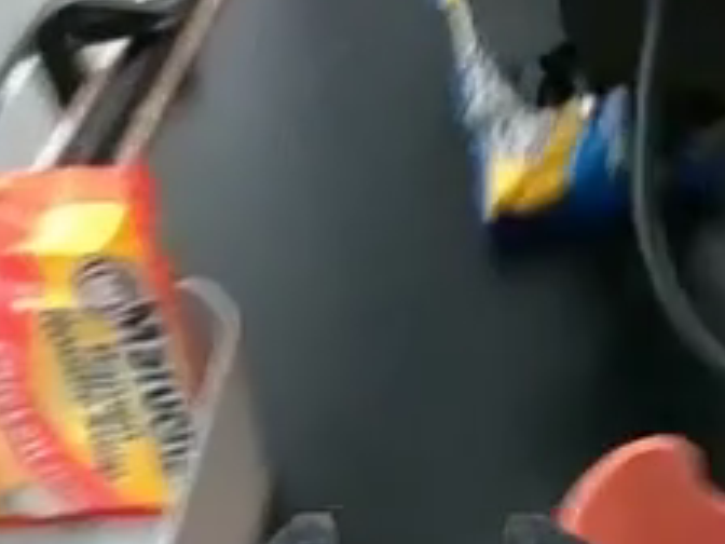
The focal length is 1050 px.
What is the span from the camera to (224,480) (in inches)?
12.70

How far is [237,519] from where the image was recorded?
0.337 m

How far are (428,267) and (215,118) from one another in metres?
0.157

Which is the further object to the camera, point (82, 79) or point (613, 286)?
point (82, 79)

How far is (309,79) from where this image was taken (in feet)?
1.754

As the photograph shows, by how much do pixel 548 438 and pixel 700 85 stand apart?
13.1 cm

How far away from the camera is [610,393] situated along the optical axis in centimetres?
37.9

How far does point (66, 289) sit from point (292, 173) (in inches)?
7.60

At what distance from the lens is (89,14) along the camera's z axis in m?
0.556

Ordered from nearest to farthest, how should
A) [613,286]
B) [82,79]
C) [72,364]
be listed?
1. [72,364]
2. [613,286]
3. [82,79]

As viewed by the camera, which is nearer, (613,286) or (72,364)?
(72,364)

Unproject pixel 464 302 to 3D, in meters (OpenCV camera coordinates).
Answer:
(0.040, 0.013, 0.420)

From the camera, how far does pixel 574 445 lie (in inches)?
14.45

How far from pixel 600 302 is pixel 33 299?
212 mm

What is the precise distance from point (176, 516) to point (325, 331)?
0.153 metres

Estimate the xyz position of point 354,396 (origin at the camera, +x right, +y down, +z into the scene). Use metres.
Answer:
(-0.004, 0.048, 0.399)

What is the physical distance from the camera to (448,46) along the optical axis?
1.738ft

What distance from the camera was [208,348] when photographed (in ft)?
1.102

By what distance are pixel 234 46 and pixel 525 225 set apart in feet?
0.689

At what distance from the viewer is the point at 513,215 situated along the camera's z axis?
0.427 meters

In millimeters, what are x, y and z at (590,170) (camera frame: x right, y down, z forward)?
(87, -38, 411)

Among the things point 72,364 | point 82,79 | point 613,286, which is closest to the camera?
point 72,364
